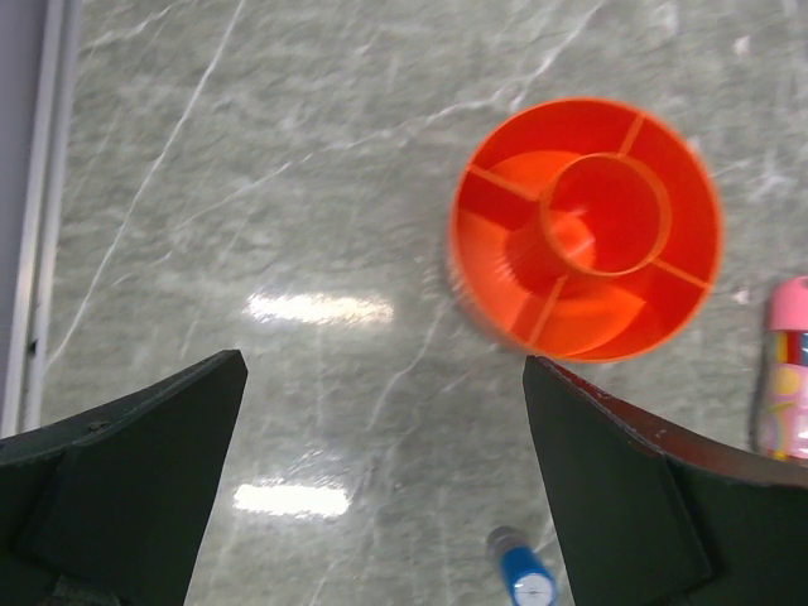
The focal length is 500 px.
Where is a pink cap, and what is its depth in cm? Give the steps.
Pixel: (789, 299)
Edges: (788, 280), (788, 330)
Apparent span = 330 - 280 = 50 px
Real span ≈ 3.6 cm
Distance = focal length * real span / apparent span = 500 * 3.6 / 50 = 36.0 cm
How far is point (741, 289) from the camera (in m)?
0.37
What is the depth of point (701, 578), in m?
0.07
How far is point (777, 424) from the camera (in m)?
0.33
